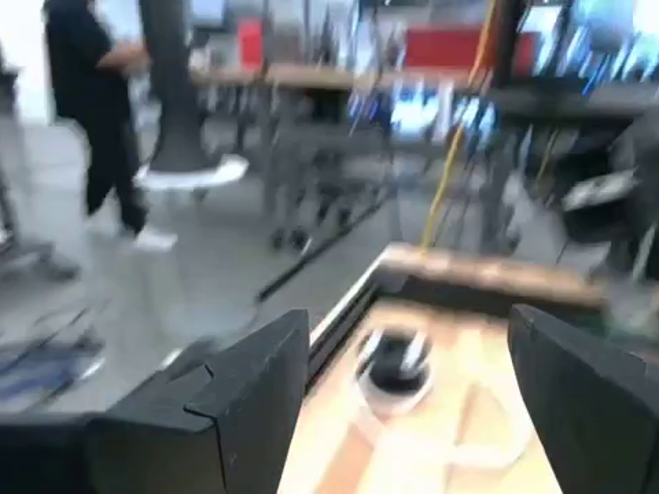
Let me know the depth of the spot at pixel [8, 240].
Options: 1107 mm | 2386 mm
2386 mm
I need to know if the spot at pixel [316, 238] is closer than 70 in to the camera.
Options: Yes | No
No
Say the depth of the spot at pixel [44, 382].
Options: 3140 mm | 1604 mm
1604 mm
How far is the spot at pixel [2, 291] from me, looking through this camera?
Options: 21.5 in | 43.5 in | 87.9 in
87.9 in
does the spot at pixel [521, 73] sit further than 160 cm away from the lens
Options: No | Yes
No
